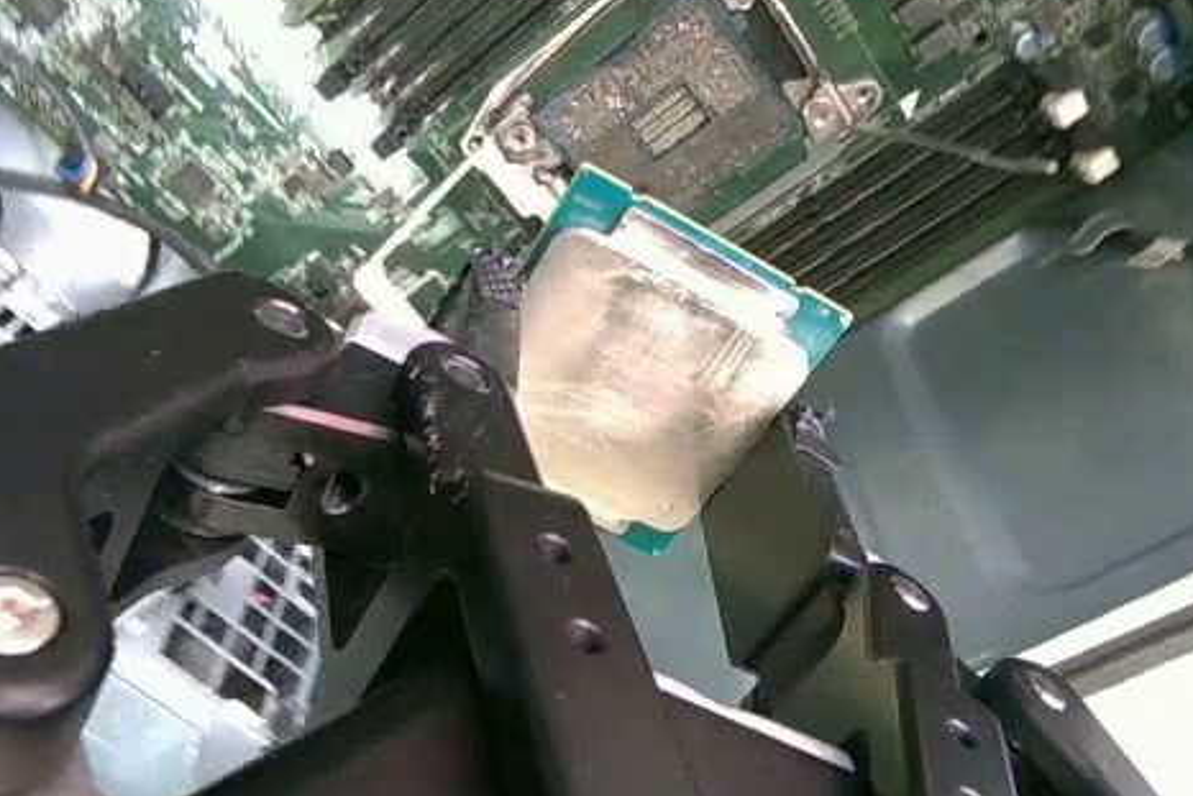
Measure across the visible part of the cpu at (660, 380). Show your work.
Actual size ≈ 4.0 cm
Edges: (520, 300), (755, 435)
Size in pixels = √((755 − 520)² + (435 − 300)²) = 271 px
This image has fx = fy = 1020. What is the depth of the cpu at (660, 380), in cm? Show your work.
Depth = focal length × actual size ÷ size in pixels = 1020 × 4.0 ÷ 271 = 15.1 cm
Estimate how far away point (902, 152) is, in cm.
28.8
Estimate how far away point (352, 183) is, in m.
0.299
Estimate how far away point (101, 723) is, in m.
0.317
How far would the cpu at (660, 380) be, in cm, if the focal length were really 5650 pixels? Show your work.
Depth = focal length × actual size ÷ size in pixels = 5650 × 4.0 ÷ 271 = 83.4 cm
